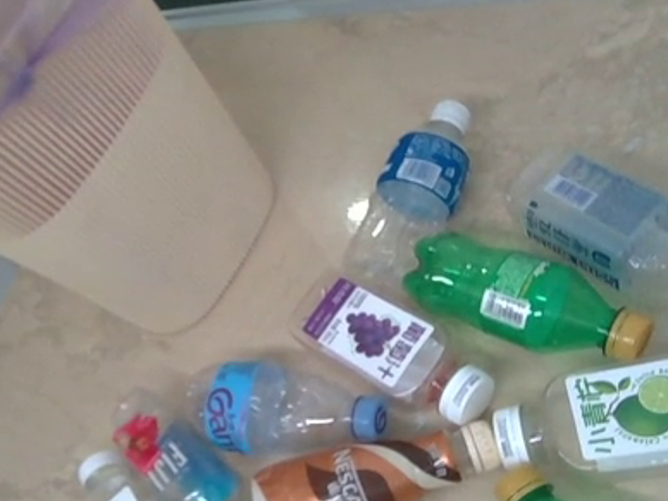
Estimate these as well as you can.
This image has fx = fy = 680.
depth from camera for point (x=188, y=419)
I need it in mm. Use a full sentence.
Relative to the camera, point (x=188, y=419) sits at a depth of 525 mm.

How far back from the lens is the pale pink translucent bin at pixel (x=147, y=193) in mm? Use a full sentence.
The distance from the camera to the pale pink translucent bin at pixel (x=147, y=193) comes out to 509 mm.

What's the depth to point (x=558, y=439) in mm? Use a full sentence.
The distance from the camera to point (x=558, y=439) comes out to 409 mm.

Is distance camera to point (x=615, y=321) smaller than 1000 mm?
Yes

